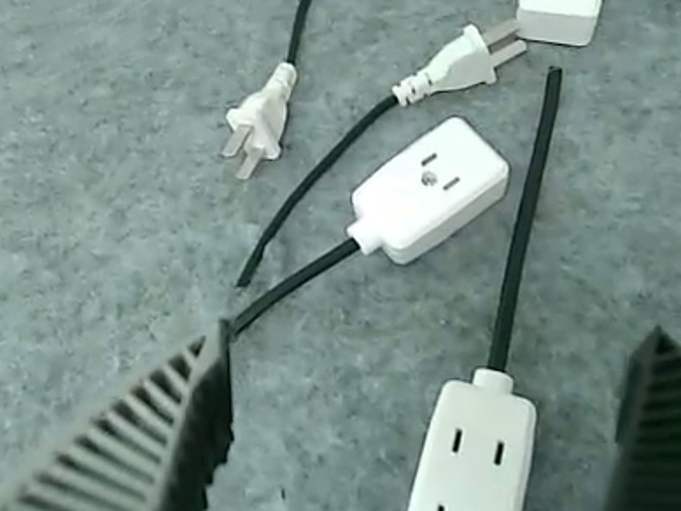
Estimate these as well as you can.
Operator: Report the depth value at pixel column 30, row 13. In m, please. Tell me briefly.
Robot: Pixel column 30, row 13 has a depth from the camera of 0.354 meters.
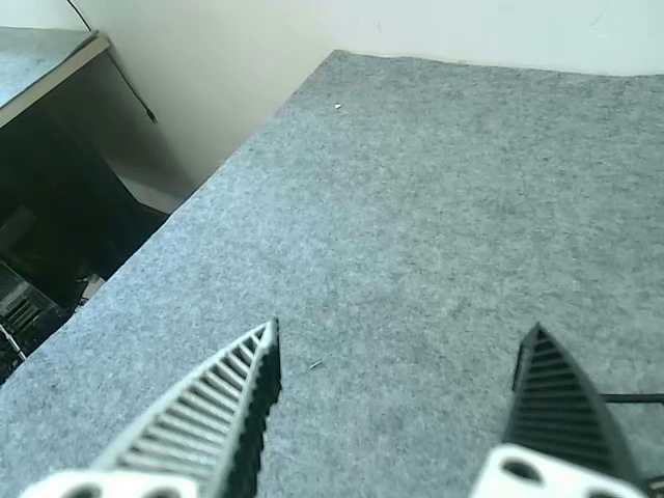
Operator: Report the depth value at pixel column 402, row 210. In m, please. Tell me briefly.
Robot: Pixel column 402, row 210 has a depth from the camera of 0.415 meters.
